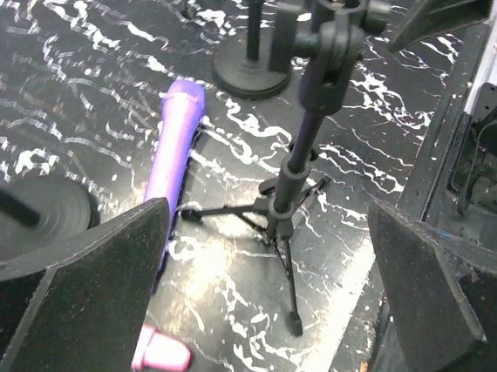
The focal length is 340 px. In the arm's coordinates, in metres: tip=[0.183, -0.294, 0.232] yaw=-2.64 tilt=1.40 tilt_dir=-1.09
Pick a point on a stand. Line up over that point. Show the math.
Stand: at (332, 49)
Where the gripper would land: (246, 292)
Gap right in the image ≈ 0.018 m
Gap up in the image ≈ 0.041 m
Image right, in the arm's axes = (cos(yaw), sin(yaw)) = (cos(-2.64), sin(-2.64)) = (-0.877, -0.481)
Image up, in the arm's axes = (-sin(yaw), cos(yaw)) = (0.481, -0.877)
Move = gap right * image right + gap up * image up = 0.018 * (-0.877, -0.481) + 0.041 * (0.481, -0.877) = (0.004, -0.045) m
New position = tip + move = (0.183, -0.294) + (0.004, -0.045) = (0.187, -0.339) m
Distance to move = sqrt(0.004^2 + (-0.045)^2) = 0.045 m
Lined up before moving (within 0.02 m)? 0.045 >= 0.02, so no
